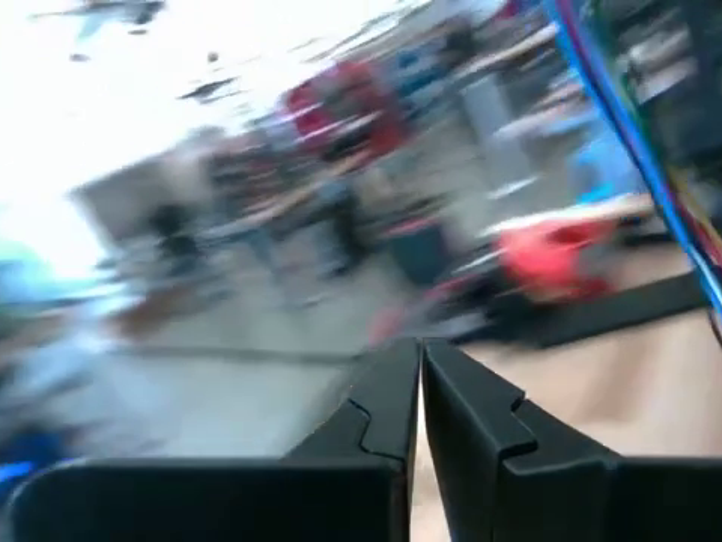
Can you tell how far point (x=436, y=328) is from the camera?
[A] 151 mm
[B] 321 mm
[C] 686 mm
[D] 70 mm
C
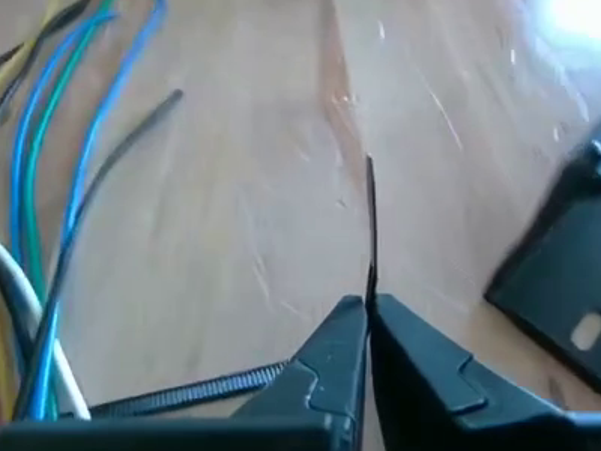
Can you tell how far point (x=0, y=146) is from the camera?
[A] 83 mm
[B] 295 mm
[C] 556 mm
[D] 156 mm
D
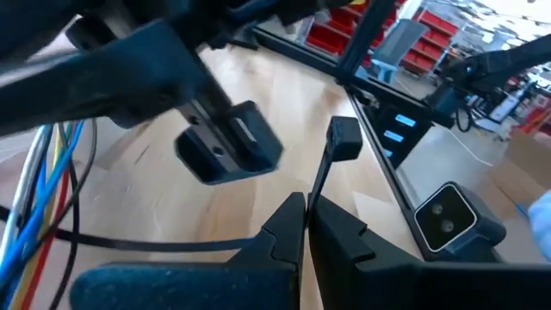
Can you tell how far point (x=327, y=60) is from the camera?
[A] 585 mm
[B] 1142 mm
A
